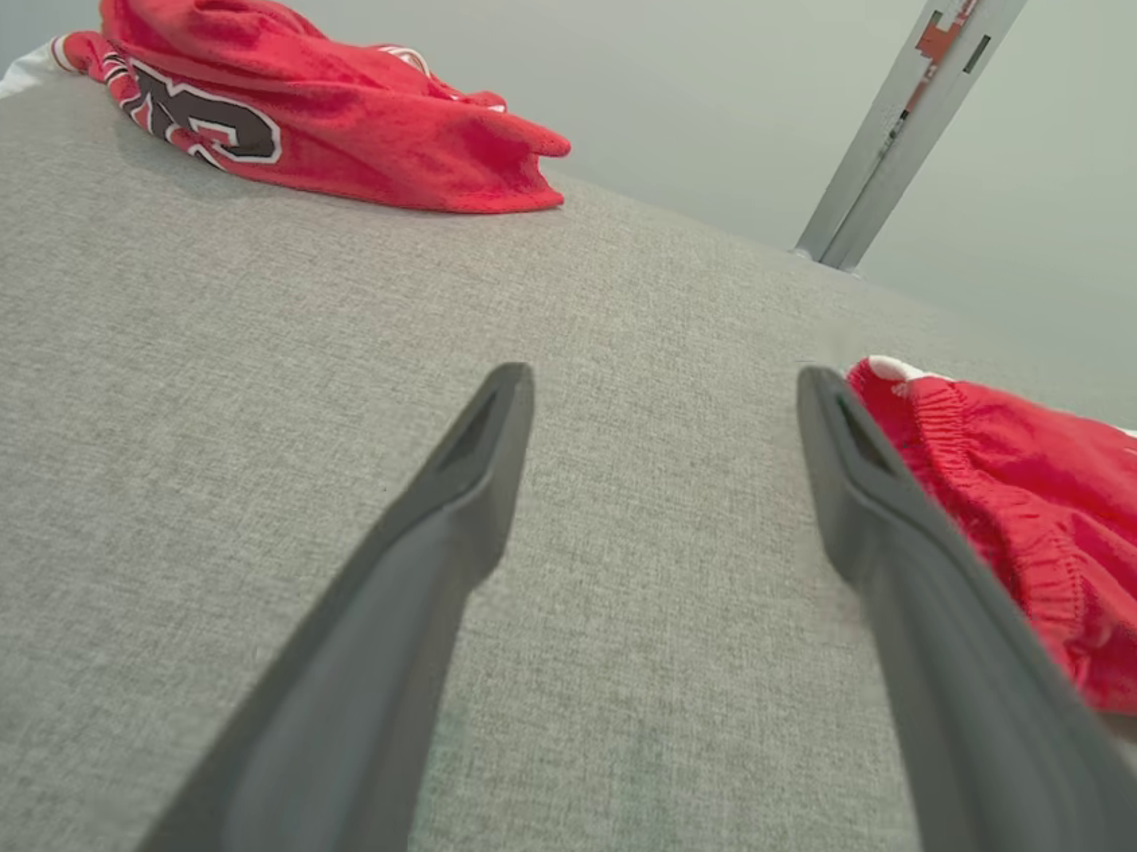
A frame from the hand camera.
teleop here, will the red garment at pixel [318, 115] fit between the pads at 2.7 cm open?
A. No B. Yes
A.
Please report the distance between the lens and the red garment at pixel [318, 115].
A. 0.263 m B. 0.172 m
A.
